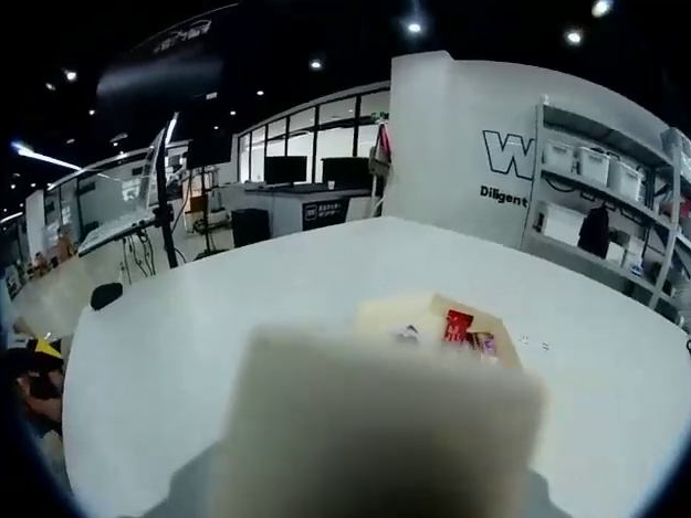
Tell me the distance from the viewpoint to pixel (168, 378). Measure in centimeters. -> 18.1 cm
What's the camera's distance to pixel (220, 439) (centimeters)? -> 13.3 cm
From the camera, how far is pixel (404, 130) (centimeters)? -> 224.6 cm
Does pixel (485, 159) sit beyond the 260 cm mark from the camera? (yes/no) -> No
